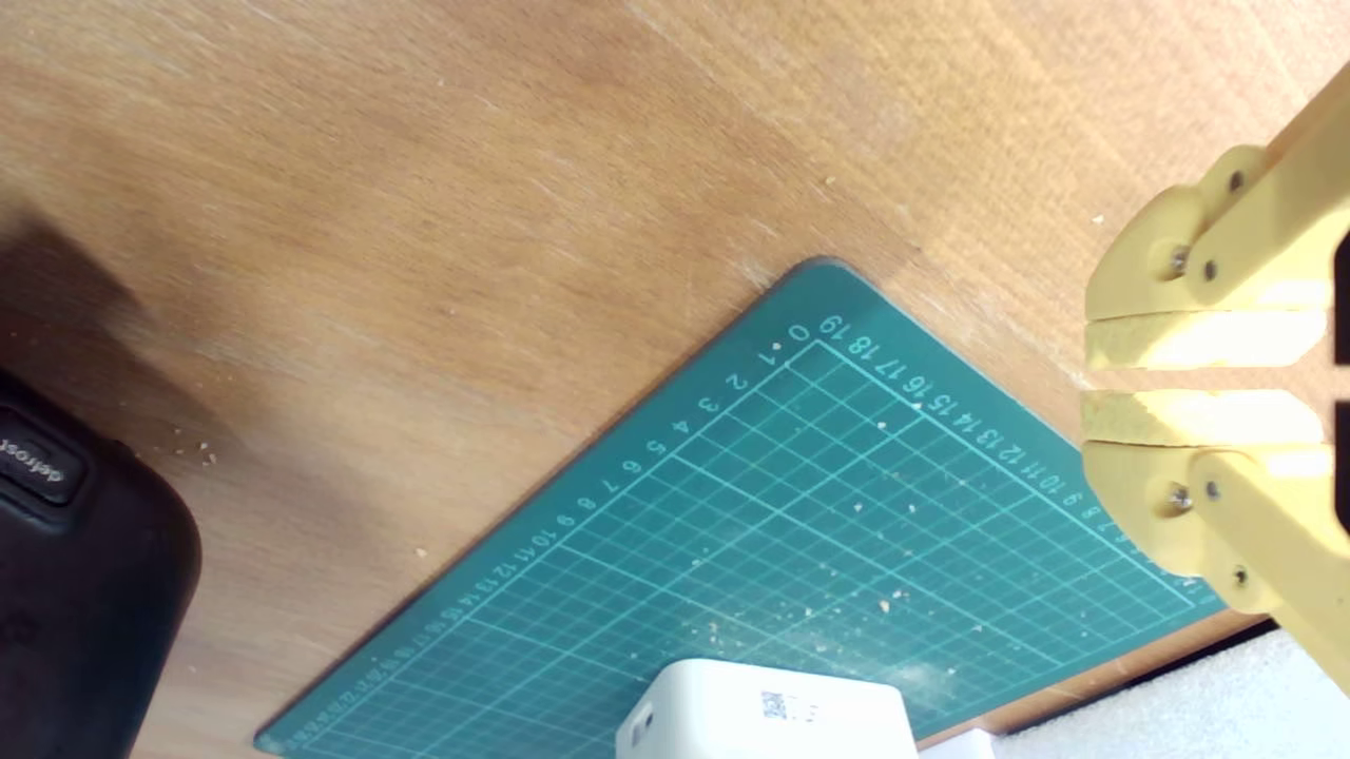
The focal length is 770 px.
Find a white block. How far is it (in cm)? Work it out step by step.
Pixel: (724, 709)
Edges: (634, 708), (904, 708)
Apparent span = 904 - 634 = 270 px
True span ~ 14.3 cm
Depth = focal length * true span / apparent span = 770 * 14.3 / 270 = 40.8 cm
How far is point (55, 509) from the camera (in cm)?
20.8
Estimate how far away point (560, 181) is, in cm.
21.4
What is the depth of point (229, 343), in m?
0.250
